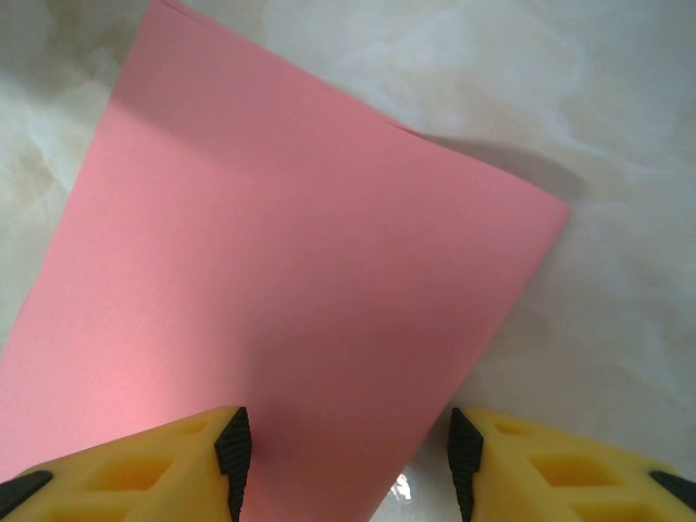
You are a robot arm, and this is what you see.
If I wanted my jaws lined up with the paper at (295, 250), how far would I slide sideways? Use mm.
Left by 12mm
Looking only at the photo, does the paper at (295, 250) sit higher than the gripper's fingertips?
Yes
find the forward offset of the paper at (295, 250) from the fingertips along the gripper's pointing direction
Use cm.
Around 1.5cm
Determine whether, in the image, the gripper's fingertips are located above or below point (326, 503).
Above
